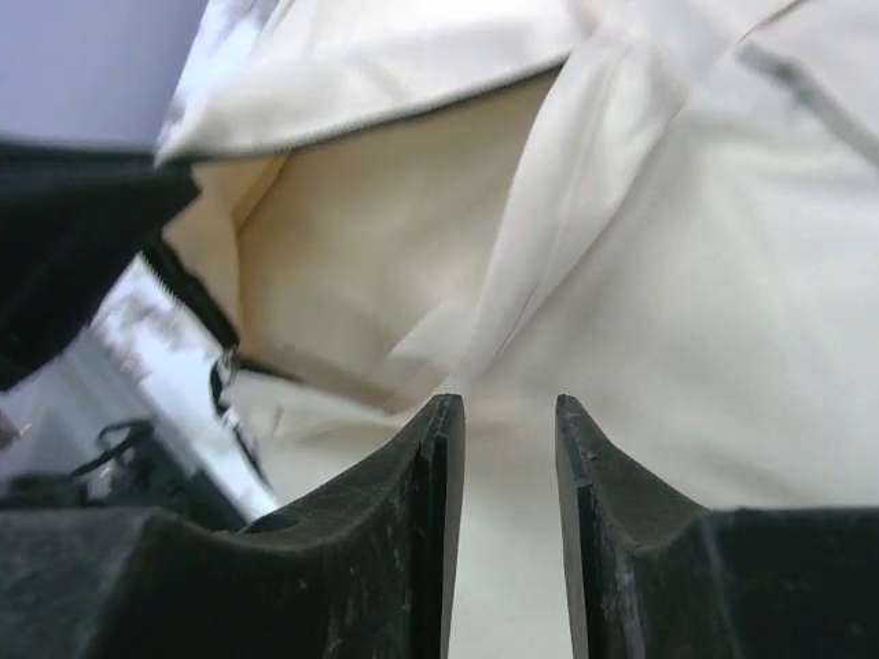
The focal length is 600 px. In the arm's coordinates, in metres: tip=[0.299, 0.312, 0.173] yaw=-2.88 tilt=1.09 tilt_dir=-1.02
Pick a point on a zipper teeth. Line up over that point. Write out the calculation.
Zipper teeth: at (418, 109)
Going straight down, the gripper lands at: (632, 411)
Gap right in the image ≈ -0.047 m
Gap up in the image ≈ 0.103 m
Image right, in the arm's axes = (cos(yaw), sin(yaw)) = (cos(-2.88), sin(-2.88)) = (-0.966, -0.259)
Image up, in the arm's axes = (-sin(yaw), cos(yaw)) = (0.259, -0.966)
Move = gap right * image right + gap up * image up = -0.047 * (-0.966, -0.259) + 0.103 * (0.259, -0.966) = (0.072, -0.087) m
Goal = tip + move = (0.299, 0.312) + (0.072, -0.087) = (0.371, 0.225) m
Length of the move = sqrt(0.072^2 + (-0.087)^2) = 0.113 m
Lined up already (within 0.02 m)? 0.113 >= 0.02, so no
